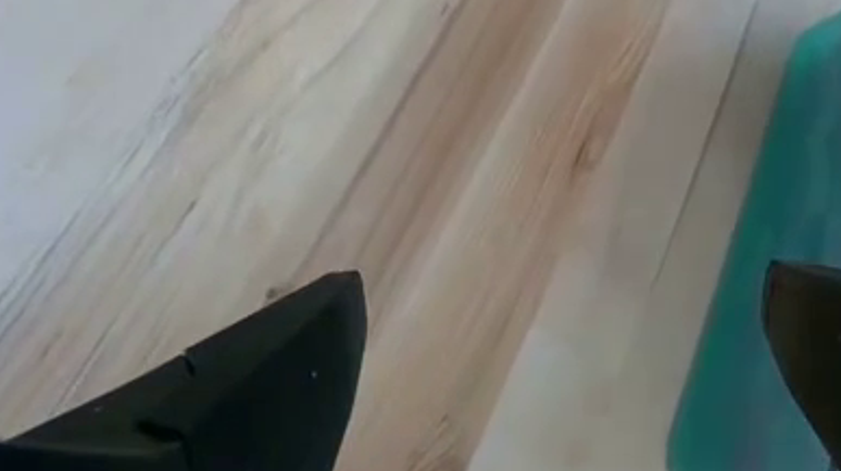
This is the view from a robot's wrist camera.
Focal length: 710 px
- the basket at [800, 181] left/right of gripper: Right
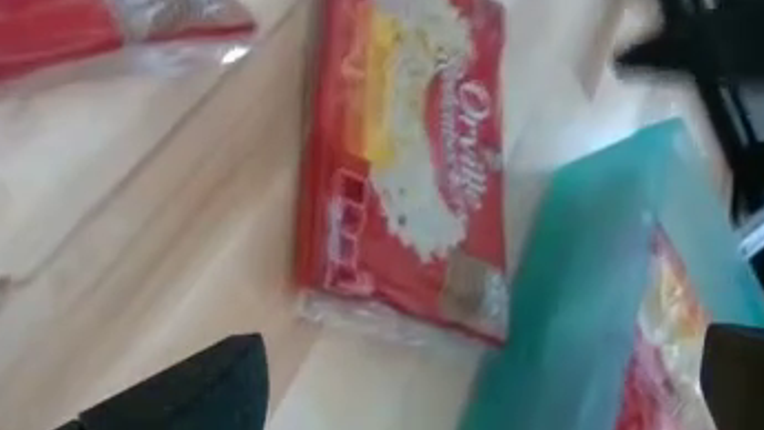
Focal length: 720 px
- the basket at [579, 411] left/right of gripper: Right
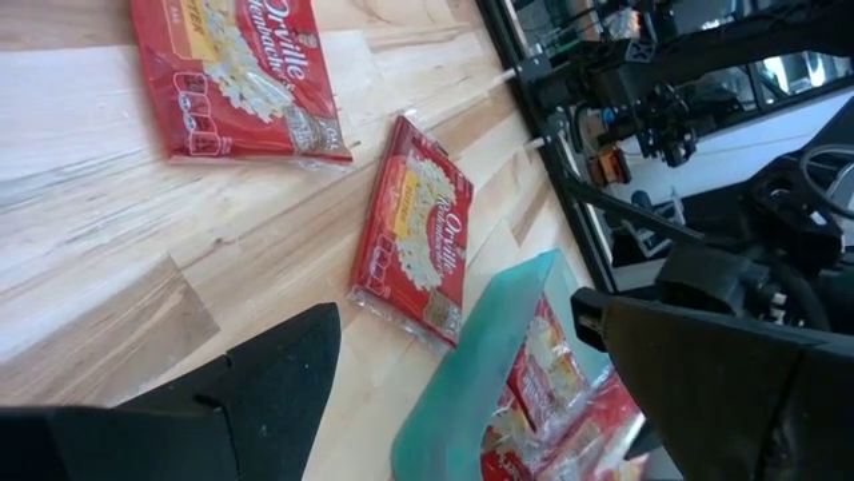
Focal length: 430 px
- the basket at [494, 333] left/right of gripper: Right
